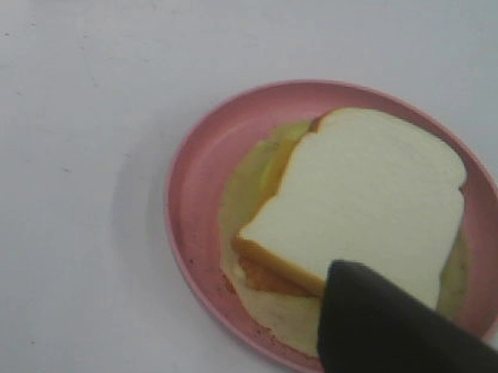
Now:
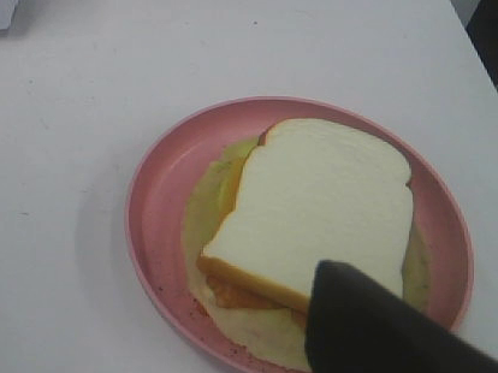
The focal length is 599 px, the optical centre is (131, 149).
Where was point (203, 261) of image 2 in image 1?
[238, 242]
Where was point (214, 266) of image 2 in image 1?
[249, 248]
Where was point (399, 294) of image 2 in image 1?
[432, 299]
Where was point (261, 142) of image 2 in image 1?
[314, 128]
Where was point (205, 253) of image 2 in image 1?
[241, 234]
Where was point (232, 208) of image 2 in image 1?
[275, 193]
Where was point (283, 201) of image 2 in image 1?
[328, 191]
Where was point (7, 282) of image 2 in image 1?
[43, 234]
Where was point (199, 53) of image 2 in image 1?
[259, 25]
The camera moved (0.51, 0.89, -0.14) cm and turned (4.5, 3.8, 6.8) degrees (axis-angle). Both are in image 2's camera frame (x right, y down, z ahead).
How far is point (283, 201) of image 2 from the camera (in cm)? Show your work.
In image 1: (328, 191)
Lens distortion: small
Without the rotation = (328, 191) rotated by (-4.5, -3.8, -6.8) degrees = (292, 216)
Parallax in y = 216 - 201 = 15 px
Pixels from centre = 216 - 149 = 67 px
Depth = (focal length * move down - pixels from centre * move ahead) / parallax = (599 * 0.89 - 67 * (-0.14)) / 15 = (533.11 - (-9.38)) / 15 = 542.49 / 15 = 36.2 cm
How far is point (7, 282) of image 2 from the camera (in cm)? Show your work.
In image 1: (43, 234)
Lens distortion: small
Without the rotation = (43, 234) rotated by (-4.5, -3.8, -6.8) degrees = (14, 296)
Parallax in y = 296 - 282 = 14 px
Pixels from centre = 296 - 149 = 147 px
Depth = (focal length * move down - pixels from centre * move ahead) / parallax = (599 * 0.89 - 147 * (-0.14)) / 14 = (533.11 - (-20.58)) / 14 = 553.69 / 14 = 39.5 cm
